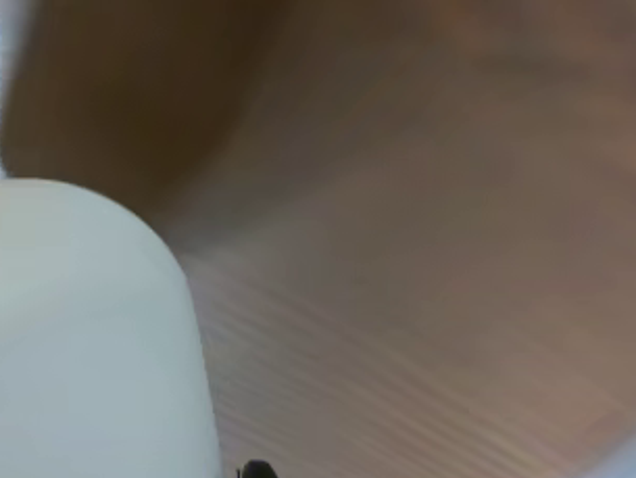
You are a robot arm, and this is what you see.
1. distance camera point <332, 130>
5.8 in
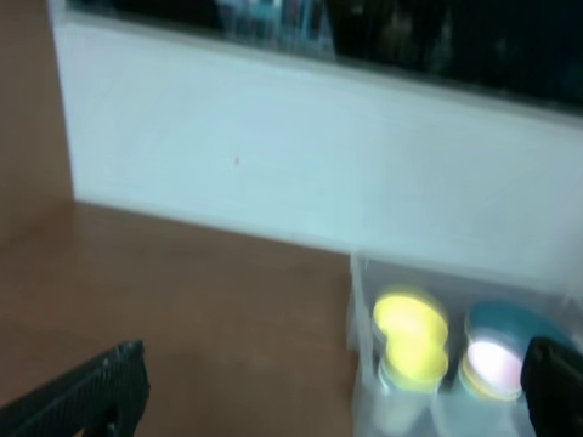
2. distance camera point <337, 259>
33.2 in
